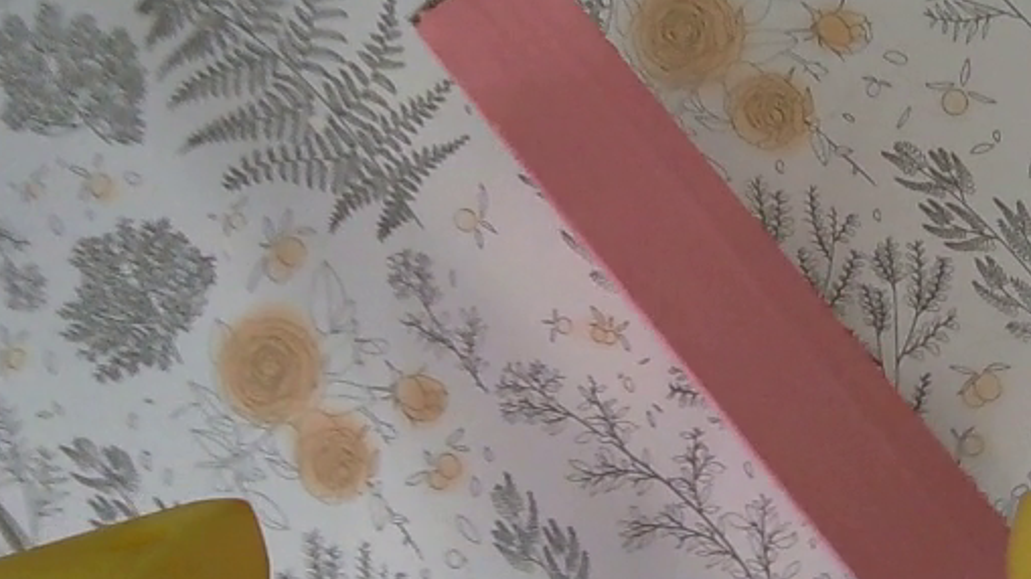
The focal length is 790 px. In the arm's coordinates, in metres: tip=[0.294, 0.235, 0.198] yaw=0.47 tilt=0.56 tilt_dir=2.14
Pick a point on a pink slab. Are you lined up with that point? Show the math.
Pink slab: pixel (795, 383)
Spot straight below the gripper: (664, 398)
Error right in the picture: about 0.027 m
Error up in the picture: about 0.014 m
Picture right, in the arm's axes = (cos(yaw), sin(yaw)) = (cos(0.47), sin(0.47)) = (0.892, 0.453)
Picture up, in the arm's axes = (-sin(yaw), cos(yaw)) = (-0.453, 0.892)
Move = error right * picture right + error up * picture up = 0.027 * (0.892, 0.453) + 0.014 * (-0.453, 0.892) = (0.018, 0.025) m
Goal = tip + move = (0.294, 0.235) + (0.018, 0.025) = (0.312, 0.260) m
Distance to move = sqrt(0.018^2 + 0.025^2) = 0.031 m
Lined up (within 0.02 m)? 0.031 >= 0.02, so no
